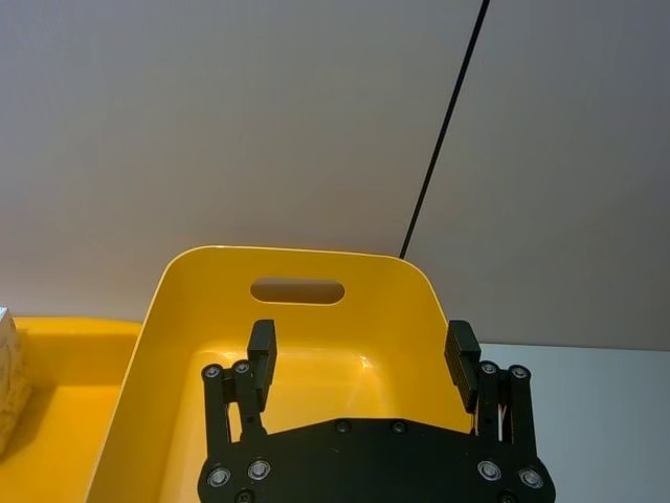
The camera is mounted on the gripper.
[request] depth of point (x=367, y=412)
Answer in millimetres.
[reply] 367 mm
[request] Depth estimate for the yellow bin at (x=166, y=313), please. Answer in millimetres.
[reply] 300 mm
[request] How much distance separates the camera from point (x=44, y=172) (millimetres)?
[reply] 283 mm
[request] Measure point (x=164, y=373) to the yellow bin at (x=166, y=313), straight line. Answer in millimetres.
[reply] 45 mm
